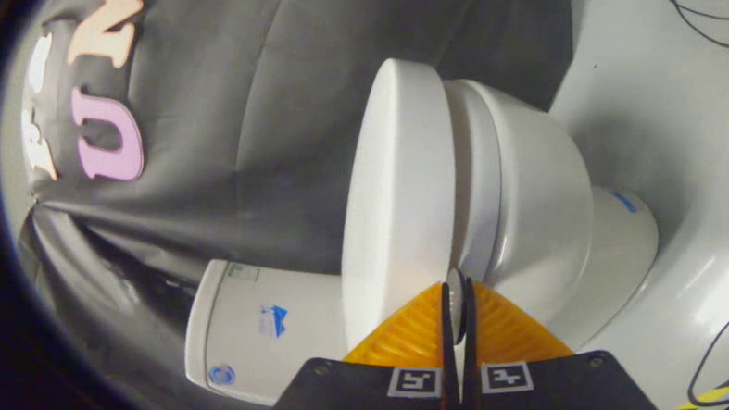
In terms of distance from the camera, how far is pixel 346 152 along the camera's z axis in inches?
27.55

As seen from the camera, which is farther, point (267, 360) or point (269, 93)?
point (269, 93)

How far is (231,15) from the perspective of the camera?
18.54 inches

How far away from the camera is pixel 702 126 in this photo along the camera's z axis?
7.67 inches

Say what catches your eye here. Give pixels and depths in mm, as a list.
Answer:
- glossy white floor (712, 176): 181 mm
- tank (259, 329): 441 mm

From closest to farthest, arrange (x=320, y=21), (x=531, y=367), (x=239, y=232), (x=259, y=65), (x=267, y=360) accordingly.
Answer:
(x=531, y=367), (x=267, y=360), (x=320, y=21), (x=259, y=65), (x=239, y=232)

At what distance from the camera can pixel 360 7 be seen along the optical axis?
0.476 metres

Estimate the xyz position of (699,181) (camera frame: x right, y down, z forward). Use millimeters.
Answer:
(413, -15, 204)

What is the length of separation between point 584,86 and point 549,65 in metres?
0.117

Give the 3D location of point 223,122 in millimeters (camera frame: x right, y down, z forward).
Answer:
(-342, -199, 634)

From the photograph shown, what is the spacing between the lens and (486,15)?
48.0cm

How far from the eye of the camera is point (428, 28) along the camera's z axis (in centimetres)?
50.6

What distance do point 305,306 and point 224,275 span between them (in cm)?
17.3

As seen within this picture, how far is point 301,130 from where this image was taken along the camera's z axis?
65.7cm

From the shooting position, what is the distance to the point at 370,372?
7.8cm

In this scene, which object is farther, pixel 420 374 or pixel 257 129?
pixel 257 129

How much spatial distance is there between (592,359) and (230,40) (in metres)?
0.726

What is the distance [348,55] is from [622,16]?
1.961ft
